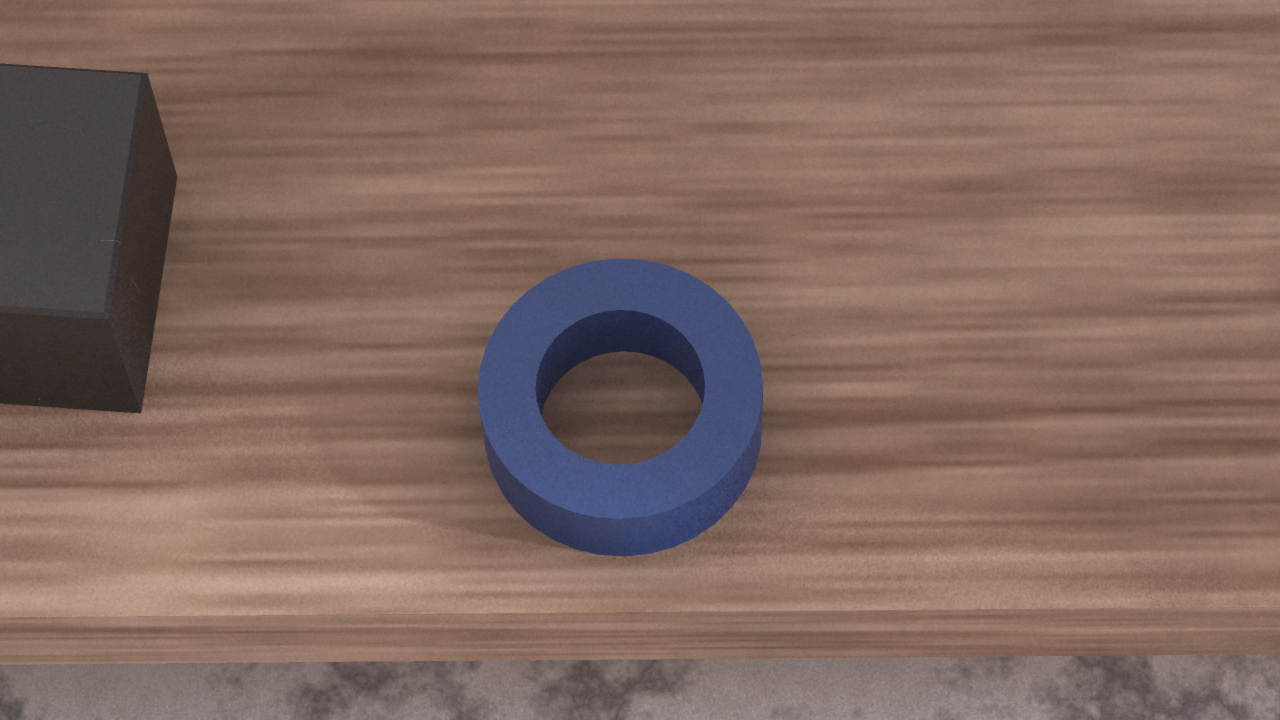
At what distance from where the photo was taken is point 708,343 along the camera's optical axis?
738 mm

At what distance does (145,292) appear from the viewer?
75.0cm

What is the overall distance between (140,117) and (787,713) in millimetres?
725

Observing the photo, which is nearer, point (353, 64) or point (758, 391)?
point (758, 391)

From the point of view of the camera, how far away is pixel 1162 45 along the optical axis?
2.573 ft

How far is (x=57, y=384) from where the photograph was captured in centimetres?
74.5

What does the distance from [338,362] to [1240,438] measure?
17.5 centimetres

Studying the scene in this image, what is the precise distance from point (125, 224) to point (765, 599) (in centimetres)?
13.9

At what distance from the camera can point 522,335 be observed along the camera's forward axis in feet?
2.427

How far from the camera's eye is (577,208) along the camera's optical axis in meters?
0.772

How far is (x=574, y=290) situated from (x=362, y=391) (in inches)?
1.87

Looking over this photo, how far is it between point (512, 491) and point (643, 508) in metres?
0.028

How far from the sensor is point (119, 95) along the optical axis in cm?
73.4

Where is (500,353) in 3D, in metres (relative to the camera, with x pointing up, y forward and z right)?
(0.001, 0.738, -0.026)

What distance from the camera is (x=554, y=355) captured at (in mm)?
745

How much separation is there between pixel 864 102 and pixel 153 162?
0.143 metres

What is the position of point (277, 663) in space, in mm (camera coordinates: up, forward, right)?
(-112, 1434, -133)

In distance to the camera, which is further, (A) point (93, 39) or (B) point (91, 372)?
(A) point (93, 39)

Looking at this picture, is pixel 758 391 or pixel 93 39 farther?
pixel 93 39

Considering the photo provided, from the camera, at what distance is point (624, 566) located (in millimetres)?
740

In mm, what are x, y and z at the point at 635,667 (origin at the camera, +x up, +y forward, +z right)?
(-113, 1430, -2)
